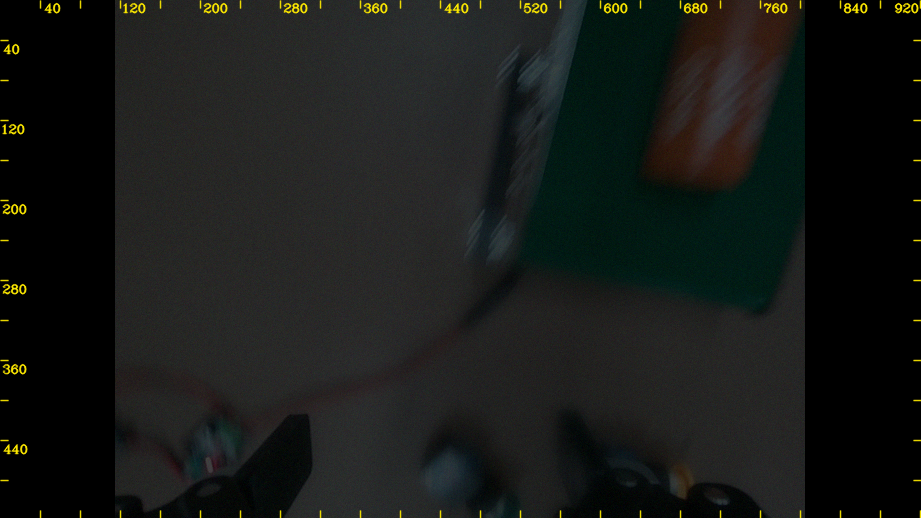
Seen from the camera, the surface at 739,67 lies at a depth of 19.5 centimeters.
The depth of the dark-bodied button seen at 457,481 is 30.3 centimeters.
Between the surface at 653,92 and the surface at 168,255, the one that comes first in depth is the surface at 653,92.
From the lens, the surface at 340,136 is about 28.9 centimeters away.
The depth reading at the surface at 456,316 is 31.1 centimeters.
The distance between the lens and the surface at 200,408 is 32.4 centimeters.
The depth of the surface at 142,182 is 29.4 centimeters.
